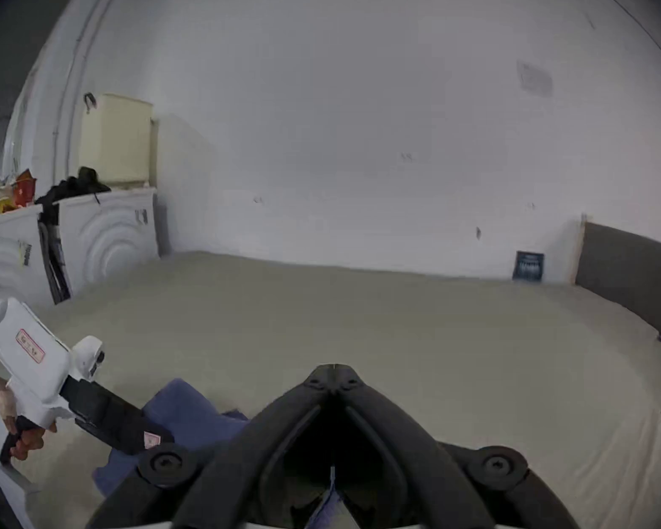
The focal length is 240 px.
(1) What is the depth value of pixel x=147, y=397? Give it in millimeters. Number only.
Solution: 269
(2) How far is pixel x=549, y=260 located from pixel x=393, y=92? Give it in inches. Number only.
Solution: 42.0
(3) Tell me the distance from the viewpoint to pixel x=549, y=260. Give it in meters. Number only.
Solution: 0.846
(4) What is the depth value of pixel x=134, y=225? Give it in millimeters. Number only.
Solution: 900
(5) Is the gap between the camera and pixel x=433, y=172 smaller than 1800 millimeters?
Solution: yes
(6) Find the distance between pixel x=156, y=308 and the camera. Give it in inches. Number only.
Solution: 21.3
